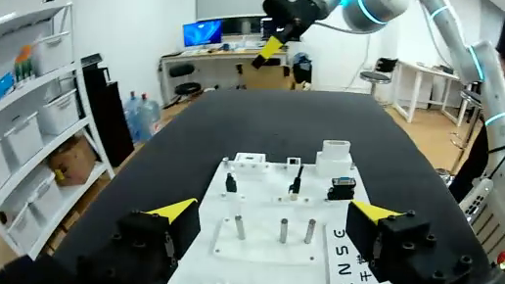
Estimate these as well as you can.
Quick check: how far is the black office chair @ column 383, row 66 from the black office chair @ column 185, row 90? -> About 201.6 cm
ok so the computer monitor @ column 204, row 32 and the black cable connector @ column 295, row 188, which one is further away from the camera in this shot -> The computer monitor
